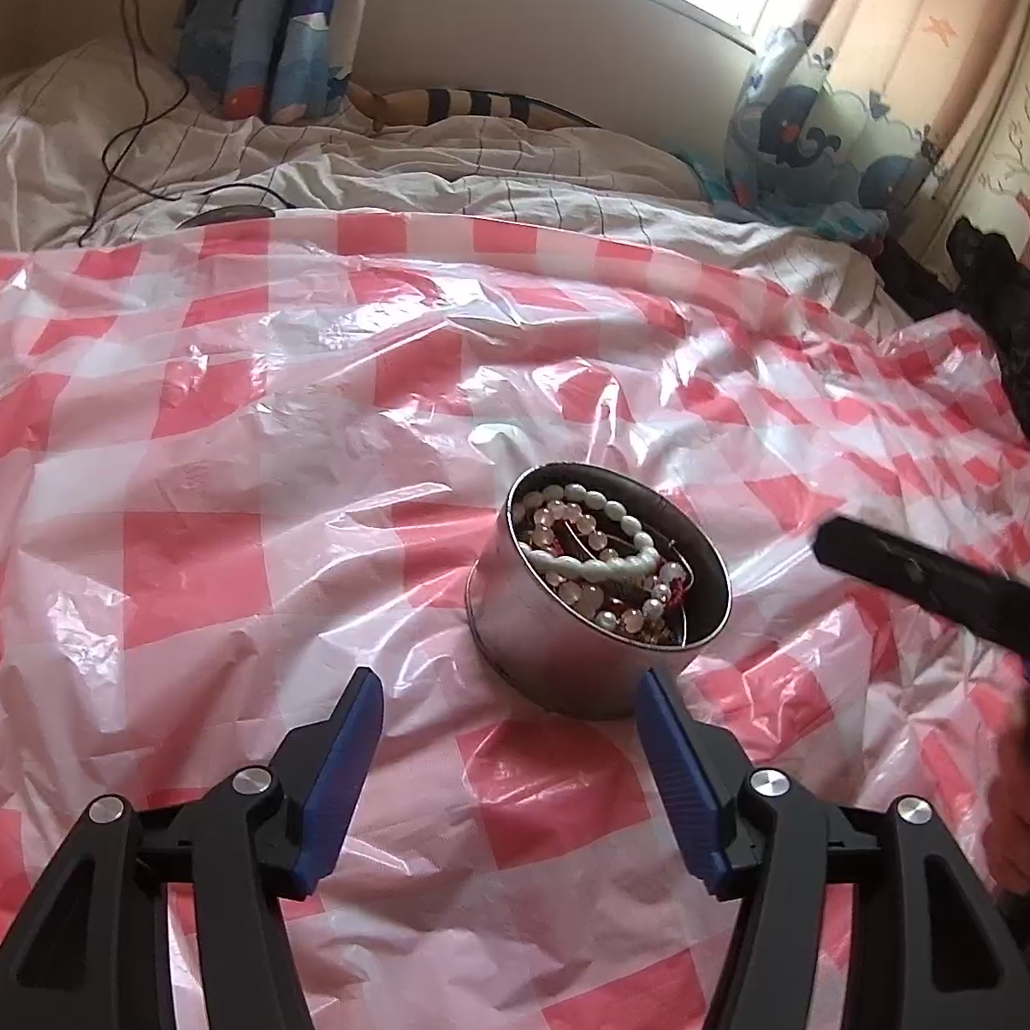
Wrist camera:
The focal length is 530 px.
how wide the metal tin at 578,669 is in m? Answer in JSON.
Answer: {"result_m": 0.085}
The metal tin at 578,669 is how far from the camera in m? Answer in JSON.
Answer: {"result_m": 0.175}
